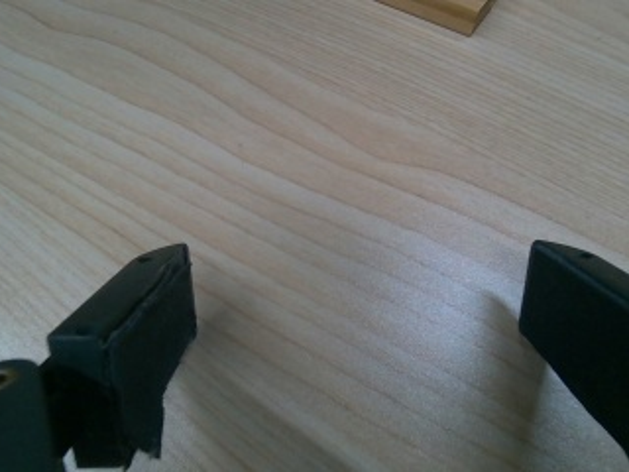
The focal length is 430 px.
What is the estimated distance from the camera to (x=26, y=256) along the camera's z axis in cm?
11.6

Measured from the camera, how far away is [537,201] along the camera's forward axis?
0.399 feet

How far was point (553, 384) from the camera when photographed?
97mm

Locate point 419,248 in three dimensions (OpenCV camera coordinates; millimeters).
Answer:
(28, 3, 115)

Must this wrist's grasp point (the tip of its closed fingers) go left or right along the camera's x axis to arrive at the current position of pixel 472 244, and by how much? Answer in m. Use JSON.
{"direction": "right", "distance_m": 0.032}

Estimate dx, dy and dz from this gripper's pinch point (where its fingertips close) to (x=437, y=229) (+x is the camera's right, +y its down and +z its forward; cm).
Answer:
(2.3, -0.8, 0.6)

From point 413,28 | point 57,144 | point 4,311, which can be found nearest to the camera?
point 4,311

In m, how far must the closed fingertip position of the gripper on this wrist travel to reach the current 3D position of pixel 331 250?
0.007

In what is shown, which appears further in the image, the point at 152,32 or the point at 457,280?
the point at 152,32

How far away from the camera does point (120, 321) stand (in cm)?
6.2

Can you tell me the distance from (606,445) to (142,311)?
0.100 m

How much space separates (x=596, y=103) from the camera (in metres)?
0.140

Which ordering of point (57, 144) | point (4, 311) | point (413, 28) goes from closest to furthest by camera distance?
1. point (4, 311)
2. point (57, 144)
3. point (413, 28)

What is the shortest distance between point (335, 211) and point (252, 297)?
0.110 ft

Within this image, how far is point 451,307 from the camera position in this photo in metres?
0.107

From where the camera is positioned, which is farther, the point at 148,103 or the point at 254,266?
the point at 148,103

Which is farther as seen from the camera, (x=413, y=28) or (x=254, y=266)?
(x=413, y=28)

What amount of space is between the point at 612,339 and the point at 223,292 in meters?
0.083

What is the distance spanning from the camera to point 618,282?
6.8cm

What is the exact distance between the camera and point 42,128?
138mm

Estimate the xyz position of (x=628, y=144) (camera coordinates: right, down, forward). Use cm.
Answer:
(9.9, -2.9, 13.1)

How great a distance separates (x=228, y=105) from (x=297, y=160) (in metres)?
0.033

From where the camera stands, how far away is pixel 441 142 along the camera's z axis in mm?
133

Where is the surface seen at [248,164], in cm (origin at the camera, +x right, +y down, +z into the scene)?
(-2.0, -2.2, 13.0)

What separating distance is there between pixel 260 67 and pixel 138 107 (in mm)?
43

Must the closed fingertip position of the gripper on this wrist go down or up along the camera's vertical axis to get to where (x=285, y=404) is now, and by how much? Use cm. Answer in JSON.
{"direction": "down", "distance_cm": 3.2}

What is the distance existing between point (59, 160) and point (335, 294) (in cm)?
9.4
